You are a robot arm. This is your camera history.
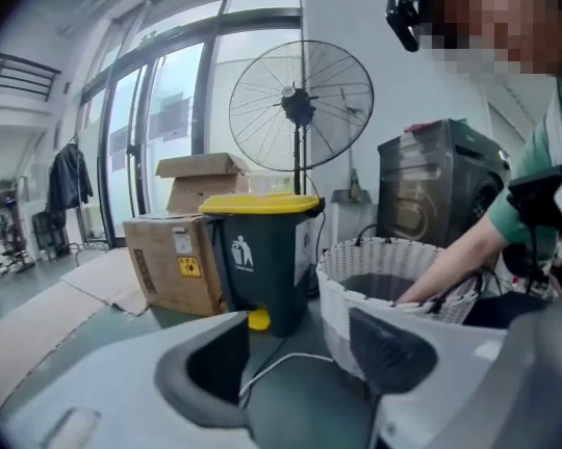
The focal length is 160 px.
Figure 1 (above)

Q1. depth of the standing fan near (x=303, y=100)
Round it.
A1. 69cm

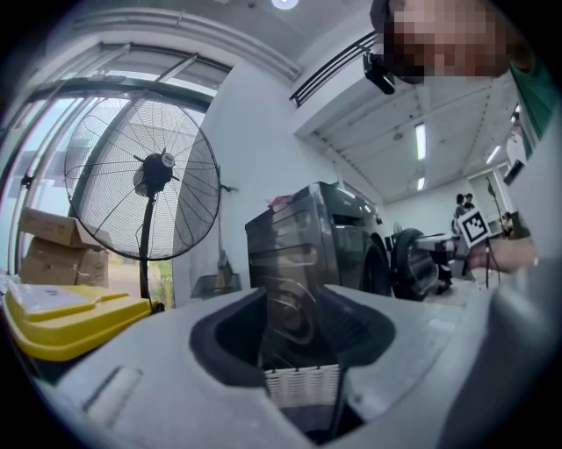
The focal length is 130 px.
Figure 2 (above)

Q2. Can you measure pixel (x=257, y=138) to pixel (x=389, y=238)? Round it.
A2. 298cm

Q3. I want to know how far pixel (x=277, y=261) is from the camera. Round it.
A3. 44cm

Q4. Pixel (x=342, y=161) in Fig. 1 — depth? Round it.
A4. 100cm

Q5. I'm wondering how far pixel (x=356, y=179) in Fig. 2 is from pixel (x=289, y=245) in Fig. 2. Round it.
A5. 357cm

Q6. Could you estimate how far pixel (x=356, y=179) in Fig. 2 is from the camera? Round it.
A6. 321cm

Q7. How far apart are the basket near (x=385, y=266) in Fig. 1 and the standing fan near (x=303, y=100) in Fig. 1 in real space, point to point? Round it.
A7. 86cm

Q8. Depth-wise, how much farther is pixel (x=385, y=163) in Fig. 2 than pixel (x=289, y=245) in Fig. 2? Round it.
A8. 242cm

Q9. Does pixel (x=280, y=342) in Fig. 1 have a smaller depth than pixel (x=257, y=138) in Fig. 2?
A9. yes

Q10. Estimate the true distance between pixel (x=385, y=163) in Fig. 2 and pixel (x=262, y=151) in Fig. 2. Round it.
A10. 331cm

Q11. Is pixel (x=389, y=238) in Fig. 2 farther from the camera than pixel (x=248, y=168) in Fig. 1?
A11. yes

